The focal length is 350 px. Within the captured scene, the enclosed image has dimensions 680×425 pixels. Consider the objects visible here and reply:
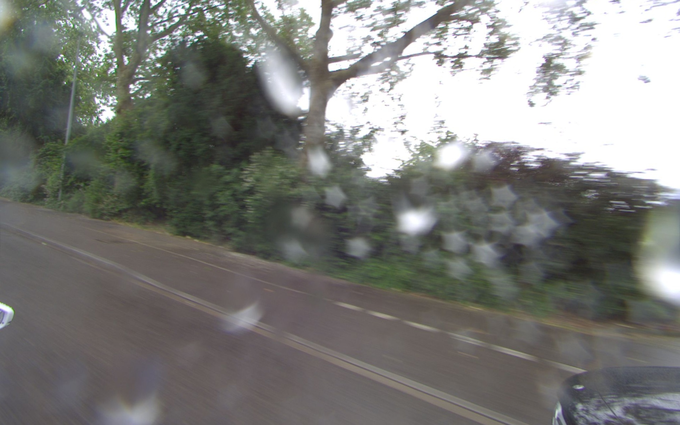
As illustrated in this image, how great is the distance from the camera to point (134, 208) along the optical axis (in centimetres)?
1687

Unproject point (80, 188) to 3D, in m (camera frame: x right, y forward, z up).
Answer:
(-14.51, 19.40, 1.78)

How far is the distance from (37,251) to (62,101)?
1940cm

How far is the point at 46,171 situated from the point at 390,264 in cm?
2318

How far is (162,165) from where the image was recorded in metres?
15.2

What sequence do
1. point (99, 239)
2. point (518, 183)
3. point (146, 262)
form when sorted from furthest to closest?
point (99, 239) → point (518, 183) → point (146, 262)

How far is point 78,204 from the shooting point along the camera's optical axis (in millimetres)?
17599

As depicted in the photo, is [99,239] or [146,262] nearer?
[146,262]

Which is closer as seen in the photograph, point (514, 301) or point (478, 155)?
point (514, 301)

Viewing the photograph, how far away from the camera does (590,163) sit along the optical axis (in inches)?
327

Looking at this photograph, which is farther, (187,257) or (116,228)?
(116,228)

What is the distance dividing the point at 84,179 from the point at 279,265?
15.9 m

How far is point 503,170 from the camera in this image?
30.9 feet

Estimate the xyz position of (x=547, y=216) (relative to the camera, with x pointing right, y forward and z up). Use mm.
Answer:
(4919, 8347, 132)

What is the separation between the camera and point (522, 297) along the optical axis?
7.61 meters

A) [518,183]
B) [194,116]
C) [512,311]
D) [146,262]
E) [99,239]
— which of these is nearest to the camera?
[512,311]

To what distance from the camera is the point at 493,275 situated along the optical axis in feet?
25.2

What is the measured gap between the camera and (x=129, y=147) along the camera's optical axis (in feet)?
55.1

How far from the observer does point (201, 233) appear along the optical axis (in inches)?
511

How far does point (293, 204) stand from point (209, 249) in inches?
127

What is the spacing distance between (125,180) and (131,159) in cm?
133

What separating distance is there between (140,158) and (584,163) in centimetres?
1768

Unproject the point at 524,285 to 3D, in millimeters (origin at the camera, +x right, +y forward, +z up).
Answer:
(4236, 8088, -1417)
